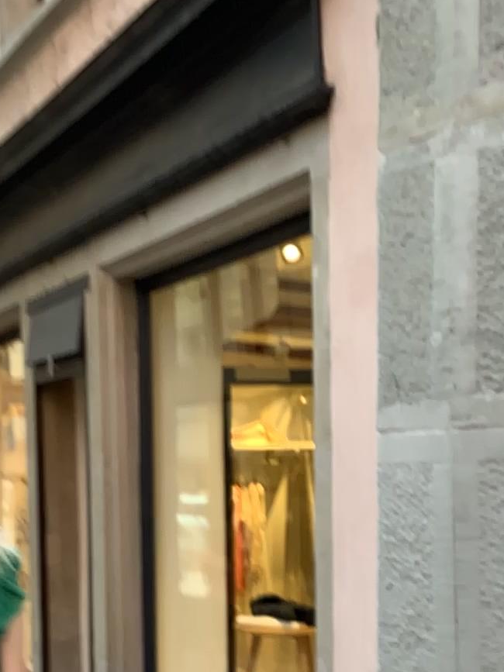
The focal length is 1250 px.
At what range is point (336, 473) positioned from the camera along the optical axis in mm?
3384

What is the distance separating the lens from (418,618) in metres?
2.96

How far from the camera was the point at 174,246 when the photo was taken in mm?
4772

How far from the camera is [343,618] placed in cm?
335

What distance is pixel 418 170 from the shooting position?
309cm

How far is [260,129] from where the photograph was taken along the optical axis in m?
4.10

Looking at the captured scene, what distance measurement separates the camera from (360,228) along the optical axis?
3.29 m

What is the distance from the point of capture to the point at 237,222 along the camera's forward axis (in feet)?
14.3

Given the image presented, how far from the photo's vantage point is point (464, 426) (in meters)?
2.82
